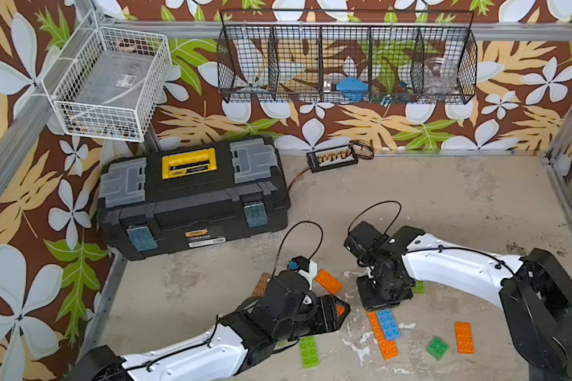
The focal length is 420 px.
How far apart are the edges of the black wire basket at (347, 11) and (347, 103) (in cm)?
21.2
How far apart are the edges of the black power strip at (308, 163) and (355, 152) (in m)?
0.143
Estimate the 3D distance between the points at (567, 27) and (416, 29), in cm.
36.2
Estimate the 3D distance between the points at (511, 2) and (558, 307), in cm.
69.5
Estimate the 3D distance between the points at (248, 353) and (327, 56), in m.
0.684
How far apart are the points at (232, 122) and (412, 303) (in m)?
0.693
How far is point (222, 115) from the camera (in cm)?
116.7
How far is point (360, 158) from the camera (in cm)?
120.6
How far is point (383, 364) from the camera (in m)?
0.857
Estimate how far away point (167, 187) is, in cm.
92.5
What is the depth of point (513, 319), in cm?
50.9
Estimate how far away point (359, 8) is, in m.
0.927
